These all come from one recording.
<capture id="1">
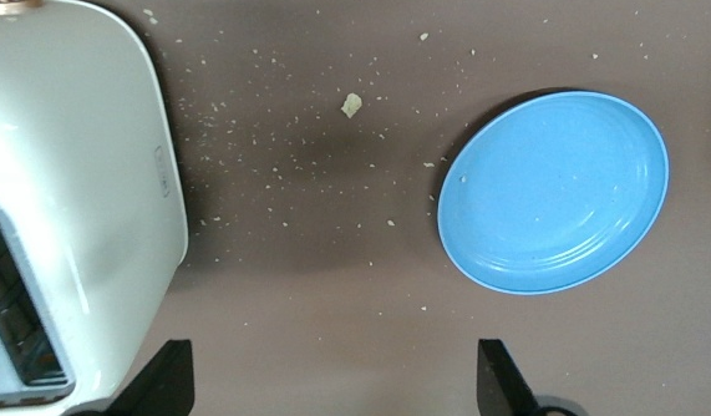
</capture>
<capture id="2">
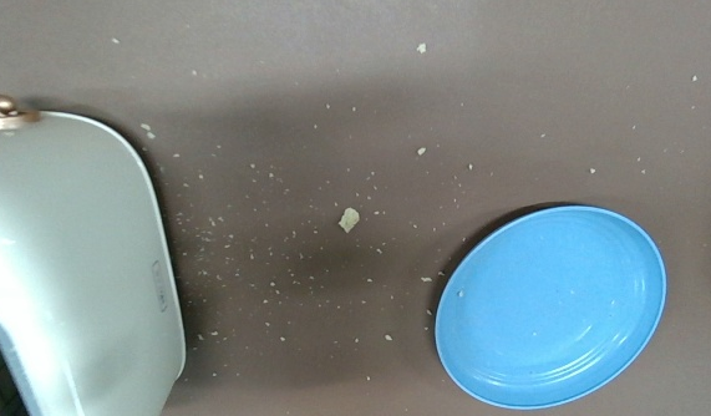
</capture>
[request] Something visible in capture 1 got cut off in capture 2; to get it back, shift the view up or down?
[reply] down
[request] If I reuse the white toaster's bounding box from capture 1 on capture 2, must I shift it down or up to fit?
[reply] down
